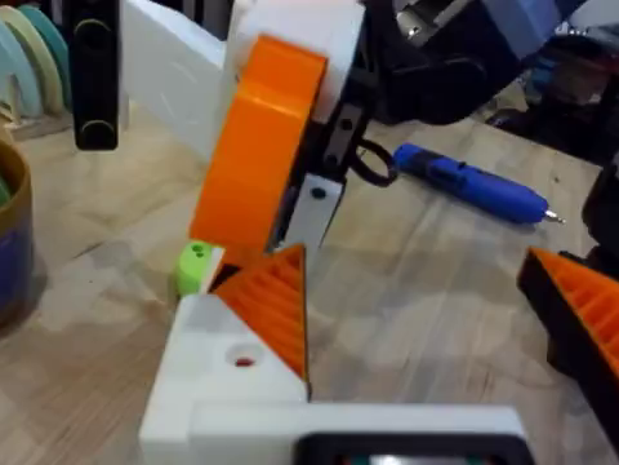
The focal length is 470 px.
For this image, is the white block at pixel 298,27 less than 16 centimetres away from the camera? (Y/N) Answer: Y
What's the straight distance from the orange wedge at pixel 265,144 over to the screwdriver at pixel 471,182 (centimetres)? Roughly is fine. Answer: About 54 centimetres, straight-line.
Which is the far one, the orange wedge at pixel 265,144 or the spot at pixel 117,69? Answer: The spot at pixel 117,69 is more distant.
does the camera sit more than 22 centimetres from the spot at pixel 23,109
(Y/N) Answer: Y
